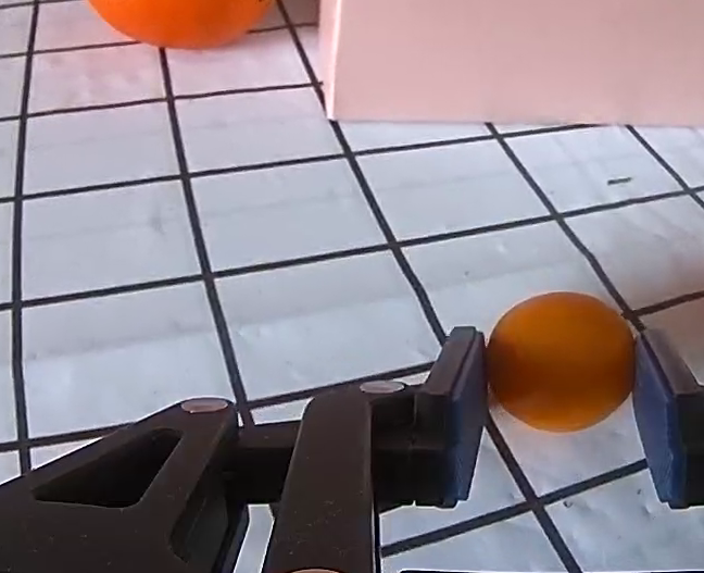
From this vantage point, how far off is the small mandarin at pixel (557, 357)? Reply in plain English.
14.4cm, roughly.
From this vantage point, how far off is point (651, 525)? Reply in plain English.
15.1cm, roughly.
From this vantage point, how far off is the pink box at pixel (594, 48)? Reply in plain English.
23.1cm, roughly.
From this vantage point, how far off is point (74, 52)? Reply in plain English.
26.4cm, roughly.
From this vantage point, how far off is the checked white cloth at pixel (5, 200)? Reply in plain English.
20.9cm, roughly.
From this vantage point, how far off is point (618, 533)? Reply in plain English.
15.0cm, roughly.
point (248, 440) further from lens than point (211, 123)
No.
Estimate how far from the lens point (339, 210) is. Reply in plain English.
21.6cm or so.
